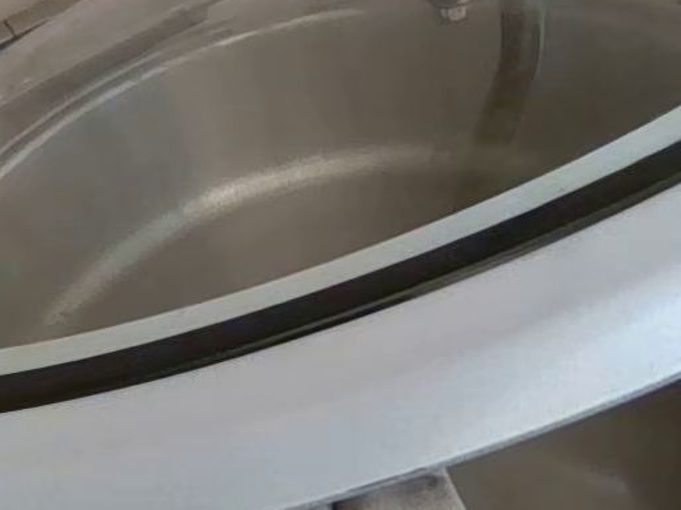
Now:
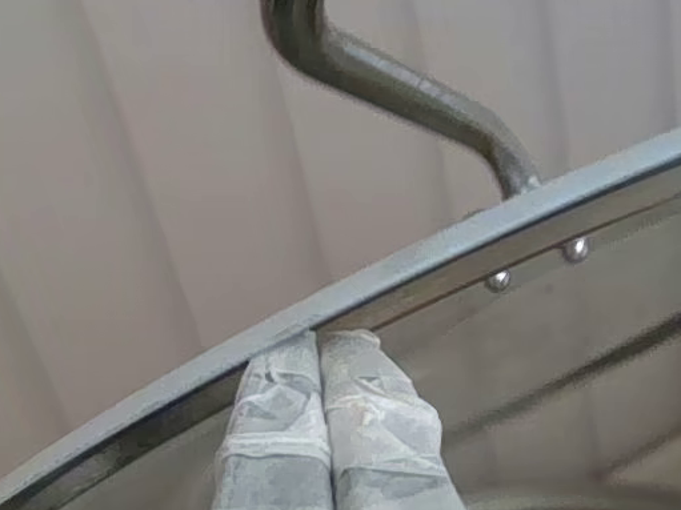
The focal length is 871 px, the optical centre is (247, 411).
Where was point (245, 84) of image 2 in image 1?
out of view
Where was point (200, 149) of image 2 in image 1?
out of view
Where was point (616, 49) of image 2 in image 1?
out of view
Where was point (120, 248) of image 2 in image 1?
out of view
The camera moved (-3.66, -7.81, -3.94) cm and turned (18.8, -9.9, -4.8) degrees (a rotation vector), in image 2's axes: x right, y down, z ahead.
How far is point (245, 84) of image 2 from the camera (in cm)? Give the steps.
In image 1: out of view, so can't triangulate
Depth ≈ 36.3 cm
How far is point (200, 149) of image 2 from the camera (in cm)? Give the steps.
In image 1: out of view, so can't triangulate
Depth ≈ 36.8 cm
